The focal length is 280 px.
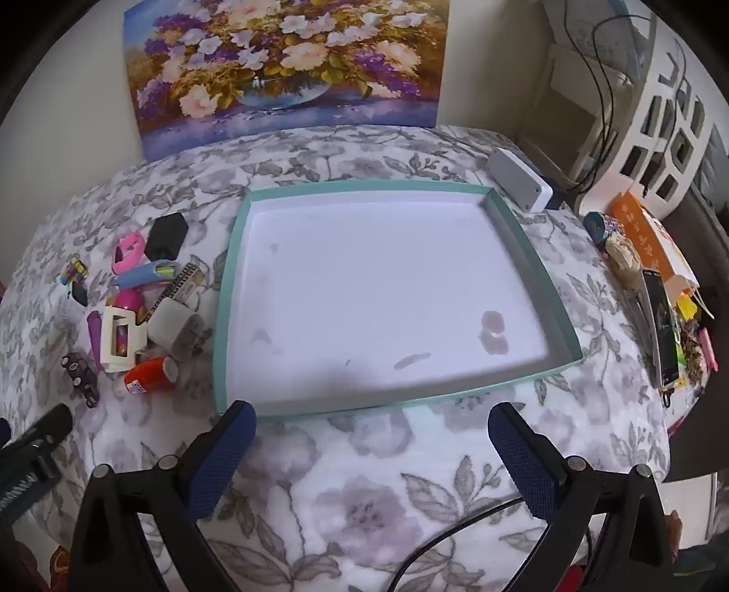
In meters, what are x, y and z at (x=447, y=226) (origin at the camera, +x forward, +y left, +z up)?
(0.292, -0.087, 0.105)

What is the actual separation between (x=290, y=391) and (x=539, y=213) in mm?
398

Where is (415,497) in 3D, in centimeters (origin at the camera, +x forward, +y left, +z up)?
(16.6, -3.2, -12.4)

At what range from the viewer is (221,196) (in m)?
0.307

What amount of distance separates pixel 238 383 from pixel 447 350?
0.168 metres

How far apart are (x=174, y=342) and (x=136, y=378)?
0.167 feet

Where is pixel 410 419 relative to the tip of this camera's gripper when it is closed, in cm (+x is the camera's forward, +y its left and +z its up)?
(6.6, -2.9, -3.6)

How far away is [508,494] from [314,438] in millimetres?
156

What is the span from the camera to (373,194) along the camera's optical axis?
11.55 inches

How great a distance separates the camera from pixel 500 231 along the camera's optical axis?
29.7 centimetres

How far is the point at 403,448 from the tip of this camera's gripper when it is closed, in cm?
8.1

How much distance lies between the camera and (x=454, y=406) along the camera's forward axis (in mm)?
201

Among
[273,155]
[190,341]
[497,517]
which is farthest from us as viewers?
[273,155]

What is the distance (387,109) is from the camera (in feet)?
1.323

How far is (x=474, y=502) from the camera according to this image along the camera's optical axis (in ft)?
0.538

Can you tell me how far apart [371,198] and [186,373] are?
0.261 metres

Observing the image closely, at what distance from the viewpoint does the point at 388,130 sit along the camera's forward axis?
41.7 centimetres

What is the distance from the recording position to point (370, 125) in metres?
0.425

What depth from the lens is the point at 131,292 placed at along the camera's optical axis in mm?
197

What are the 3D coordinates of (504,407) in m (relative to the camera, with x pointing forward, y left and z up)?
(0.091, -0.050, -0.032)

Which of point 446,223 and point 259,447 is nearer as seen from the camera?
point 259,447

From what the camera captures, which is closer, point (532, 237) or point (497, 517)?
point (497, 517)

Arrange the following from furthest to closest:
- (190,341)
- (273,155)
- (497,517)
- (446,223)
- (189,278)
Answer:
1. (273,155)
2. (446,223)
3. (189,278)
4. (190,341)
5. (497,517)

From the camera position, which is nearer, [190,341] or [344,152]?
[190,341]

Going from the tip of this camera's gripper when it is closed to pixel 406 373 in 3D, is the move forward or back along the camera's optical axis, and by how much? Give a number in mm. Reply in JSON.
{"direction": "forward", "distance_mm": 81}

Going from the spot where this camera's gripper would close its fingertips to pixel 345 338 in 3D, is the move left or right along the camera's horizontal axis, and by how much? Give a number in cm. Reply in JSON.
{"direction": "left", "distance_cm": 2.0}

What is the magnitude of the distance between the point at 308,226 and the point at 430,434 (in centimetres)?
23.0
